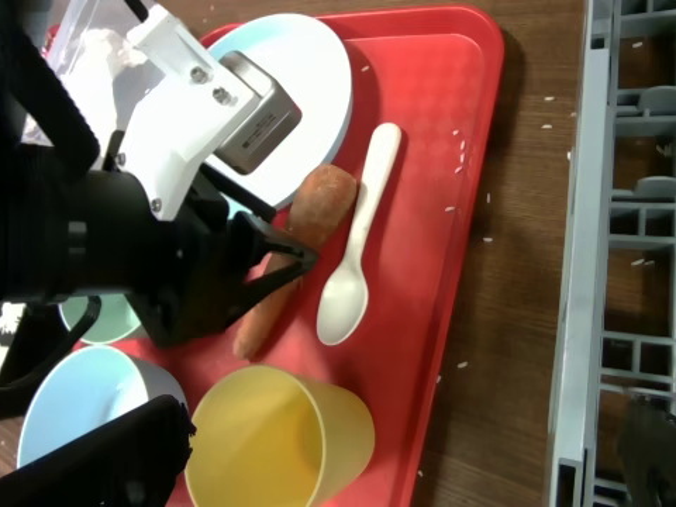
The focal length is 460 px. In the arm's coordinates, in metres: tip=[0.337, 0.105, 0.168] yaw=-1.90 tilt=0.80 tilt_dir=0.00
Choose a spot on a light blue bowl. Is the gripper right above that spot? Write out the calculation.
Light blue bowl: at (100, 382)
Going straight down, the gripper lands at: (503, 407)
Error right in the picture ~ -0.284 m
Error up in the picture ~ 0.015 m
Picture right, in the arm's axes = (cos(yaw), sin(yaw)) = (cos(-1.90), sin(-1.90)) = (-0.323, -0.946)
Picture up, in the arm's axes = (-sin(yaw), cos(yaw)) = (0.946, -0.323)
Move = error right * picture right + error up * picture up = -0.284 * (-0.323, -0.946) + 0.015 * (0.946, -0.323) = (0.106, 0.264) m
Target = tip + move = (0.337, 0.105) + (0.106, 0.264) = (0.443, 0.369) m
Length of the move = sqrt(0.106**2 + 0.264**2) = 0.284 m
Lined up (within 0.02 m)? 0.284 >= 0.02, so no
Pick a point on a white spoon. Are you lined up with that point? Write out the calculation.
White spoon: at (344, 295)
Going straight down, the gripper lands at: (503, 407)
Error right in the picture ~ -0.096 m
Error up in the picture ~ 0.069 m
Picture right, in the arm's axes = (cos(yaw), sin(yaw)) = (cos(-1.90), sin(-1.90)) = (-0.323, -0.946)
Picture up, in the arm's axes = (-sin(yaw), cos(yaw)) = (0.946, -0.323)
Move = error right * picture right + error up * picture up = -0.096 * (-0.323, -0.946) + 0.069 * (0.946, -0.323) = (0.096, 0.069) m
Target = tip + move = (0.337, 0.105) + (0.096, 0.069) = (0.433, 0.174) m
Length of the move = sqrt(0.096**2 + 0.069**2) = 0.118 m
Lined up (within 0.02 m)? 0.118 >= 0.02, so no
